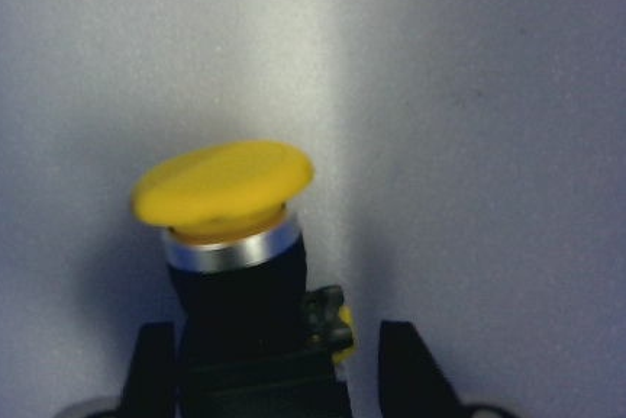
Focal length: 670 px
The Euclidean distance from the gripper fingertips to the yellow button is 5.2 cm.
